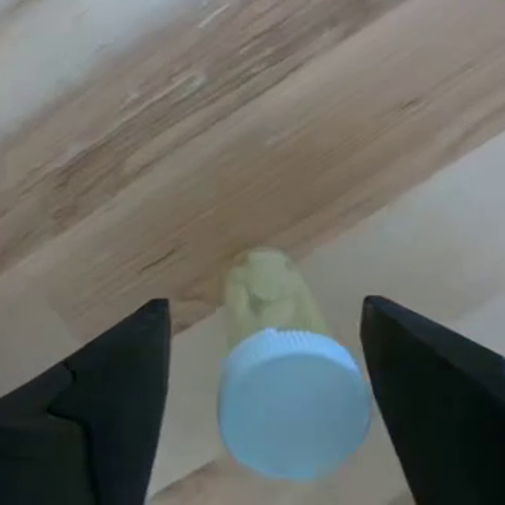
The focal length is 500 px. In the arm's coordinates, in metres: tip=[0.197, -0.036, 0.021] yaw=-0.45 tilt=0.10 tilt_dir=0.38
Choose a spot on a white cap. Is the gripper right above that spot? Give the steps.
White cap: pixel (296, 403)
Spot straight below the gripper: (266, 320)
Gap right in the image ≈ 0.001 m
Gap up in the image ≈ -0.002 m
Image right, in the arm's axes = (cos(yaw), sin(yaw)) = (cos(-0.45), sin(-0.45)) = (0.900, -0.435)
Image up, in the arm's axes = (-sin(yaw), cos(yaw)) = (0.435, 0.900)
Move = gap right × image right + gap up × image up = 0.001 × (0.900, -0.435) + (-0.002) × (0.435, 0.900) = (0.000, -0.002) m
Goal = tip + move = (0.197, -0.036) + (0.000, -0.002) = (0.197, -0.038) m
Distance to move = √(0.000² + (-0.002)²) = 0.002 m
Lined up (within 0.02 m)? 0.002 < 0.02, so yes
